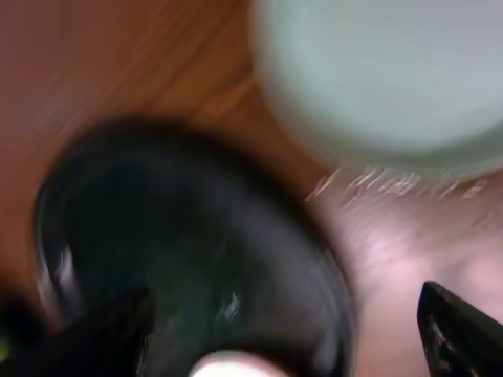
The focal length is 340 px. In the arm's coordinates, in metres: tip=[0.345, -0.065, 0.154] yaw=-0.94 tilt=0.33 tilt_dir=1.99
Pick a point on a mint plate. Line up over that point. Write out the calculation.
Mint plate: at (430, 72)
Where the gripper would land: (354, 157)
Offset right in the image ~ 0.042 m
Offset up in the image ~ 0.059 m
Image right, in the arm's axes = (cos(yaw), sin(yaw)) = (cos(-0.94), sin(-0.94)) = (0.590, -0.808)
Image up, in the arm's axes = (-sin(yaw), cos(yaw)) = (0.808, 0.590)
Move = offset right * image right + offset up * image up = 0.042 * (0.590, -0.808) + 0.059 * (0.808, 0.590) = (0.072, 0.001) m
Target = tip + move = (0.345, -0.065) + (0.072, 0.001) = (0.417, -0.064) m
Distance to move = sqrt(0.072**2 + 0.001**2) = 0.072 m
Lined up to begin with (within 0.02 m)? 0.072 >= 0.02, so no
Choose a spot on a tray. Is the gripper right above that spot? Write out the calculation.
Tray: at (189, 241)
Where the gripper would land: (354, 157)
Offset right in the image ~ -0.142 m
Offset up in the image ~ -0.092 m
Image right, in the arm's axes = (cos(yaw), sin(yaw)) = (cos(-0.94), sin(-0.94)) = (0.590, -0.808)
Image up, in the arm's axes = (-sin(yaw), cos(yaw)) = (0.808, 0.590)
Move = offset right * image right + offset up * image up = -0.142 * (0.590, -0.808) + (-0.092) * (0.808, 0.590) = (-0.158, 0.060) m
Target = tip + move = (0.345, -0.065) + (-0.158, 0.060) = (0.187, -0.005) m
Distance to move = sqrt((-0.158)**2 + 0.060**2) = 0.169 m
Lined up (within 0.02 m)? 0.169 >= 0.02, so no
